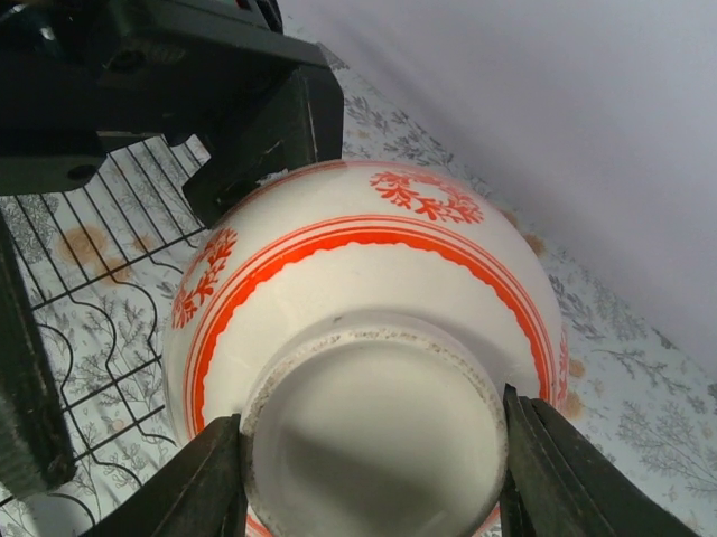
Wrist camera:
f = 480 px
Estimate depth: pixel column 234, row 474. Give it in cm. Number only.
8.2

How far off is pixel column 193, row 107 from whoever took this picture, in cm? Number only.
14.1

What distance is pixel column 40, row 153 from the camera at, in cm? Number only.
12.0

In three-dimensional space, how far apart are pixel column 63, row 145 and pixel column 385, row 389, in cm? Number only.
10.6

